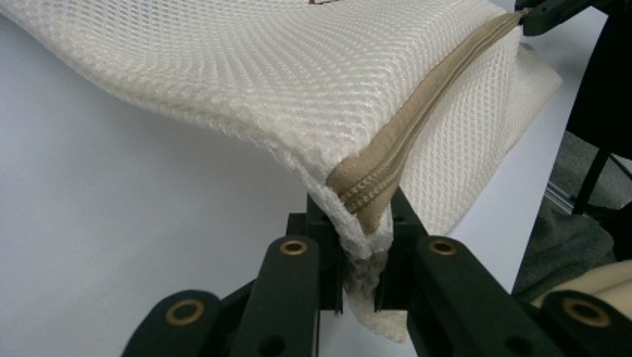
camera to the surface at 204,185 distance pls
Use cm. Its depth is about 13.6 centimeters.
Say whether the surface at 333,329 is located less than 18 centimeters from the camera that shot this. yes
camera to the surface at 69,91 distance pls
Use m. It's roughly 0.142 meters from the lens.
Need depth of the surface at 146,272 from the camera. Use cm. Roughly 11.3 centimeters.
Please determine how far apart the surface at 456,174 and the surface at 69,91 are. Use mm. They're about 180 millimeters apart.
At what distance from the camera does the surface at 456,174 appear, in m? Depth: 0.153 meters.
